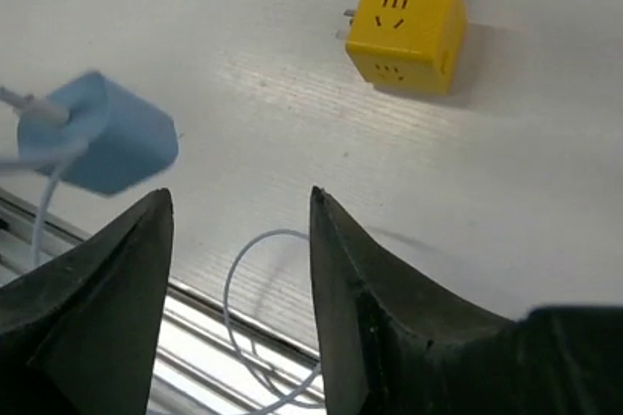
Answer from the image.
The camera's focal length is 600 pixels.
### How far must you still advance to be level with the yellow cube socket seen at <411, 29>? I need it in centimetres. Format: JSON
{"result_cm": 20.3}

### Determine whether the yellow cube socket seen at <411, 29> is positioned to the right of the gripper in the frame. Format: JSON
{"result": true}

